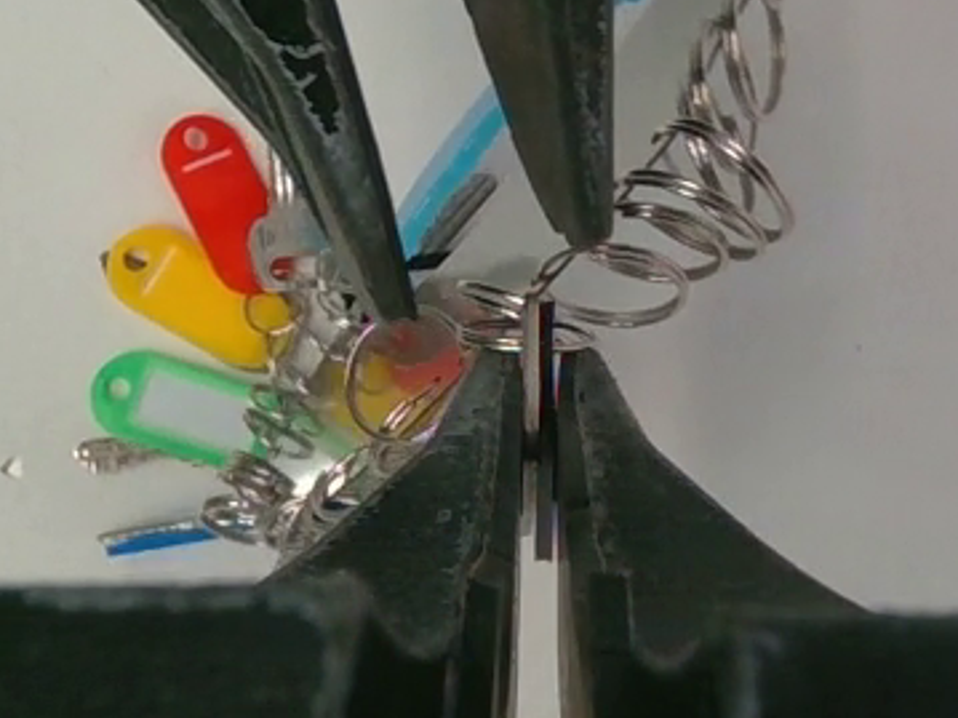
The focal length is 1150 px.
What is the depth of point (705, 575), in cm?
7.7
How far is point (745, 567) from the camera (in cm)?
8.0
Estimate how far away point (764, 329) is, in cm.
33.9
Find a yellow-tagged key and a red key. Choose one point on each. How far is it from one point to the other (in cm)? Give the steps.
Yellow-tagged key: pixel (164, 281), depth ~ 28.6 cm
Red key: pixel (201, 148), depth ~ 29.0 cm
Gap across the image ~ 3.5 cm
Depth gap = 29.0 - 28.6 = 0.4 cm
Total distance = sqrt(gap across the image**2 + depth gap**2) = sqrt(3.5**2 + 0.4**2) = 3.5 cm
